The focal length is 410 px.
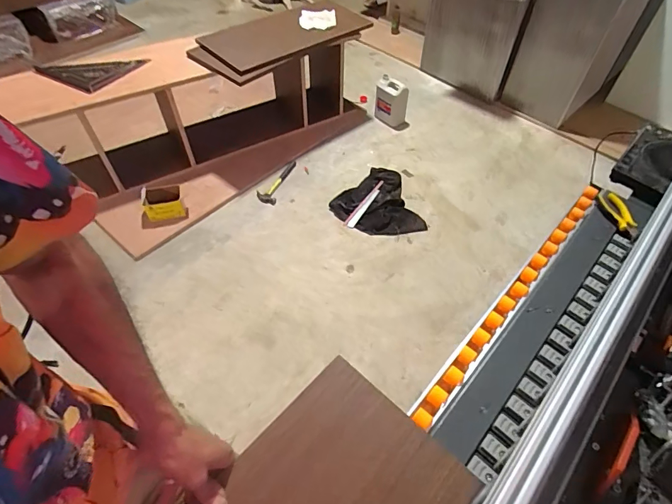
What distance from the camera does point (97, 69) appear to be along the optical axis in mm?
1618

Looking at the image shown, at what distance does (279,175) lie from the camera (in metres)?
2.017

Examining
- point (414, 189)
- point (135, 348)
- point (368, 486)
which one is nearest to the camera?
point (135, 348)

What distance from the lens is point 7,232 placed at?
28.5cm

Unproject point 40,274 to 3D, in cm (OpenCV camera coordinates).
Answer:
(-26.4, 2.0, 39.0)

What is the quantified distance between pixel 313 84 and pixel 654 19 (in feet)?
5.990

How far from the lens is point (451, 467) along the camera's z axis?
54.2 cm

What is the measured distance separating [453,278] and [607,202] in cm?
86.4

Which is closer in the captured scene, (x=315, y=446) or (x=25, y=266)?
(x=25, y=266)

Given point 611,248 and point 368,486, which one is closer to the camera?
point 368,486

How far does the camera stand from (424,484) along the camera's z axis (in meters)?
0.528

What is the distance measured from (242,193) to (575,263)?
1.506 m

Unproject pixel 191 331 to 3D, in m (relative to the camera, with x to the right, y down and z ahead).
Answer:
(-0.520, 0.289, 1.538)

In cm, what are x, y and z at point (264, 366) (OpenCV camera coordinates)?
(-24.7, 40.1, 146.4)

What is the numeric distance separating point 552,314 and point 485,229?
1.157m

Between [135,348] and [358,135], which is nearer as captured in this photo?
[135,348]

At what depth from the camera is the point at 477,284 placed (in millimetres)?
1653

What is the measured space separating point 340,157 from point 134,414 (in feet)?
5.797

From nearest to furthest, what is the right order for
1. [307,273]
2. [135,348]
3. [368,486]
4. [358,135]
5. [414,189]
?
[135,348]
[368,486]
[307,273]
[414,189]
[358,135]

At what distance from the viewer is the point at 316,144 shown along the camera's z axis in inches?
83.92

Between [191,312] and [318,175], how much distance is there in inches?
34.67

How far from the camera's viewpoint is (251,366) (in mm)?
1464

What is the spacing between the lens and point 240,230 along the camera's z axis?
1803mm
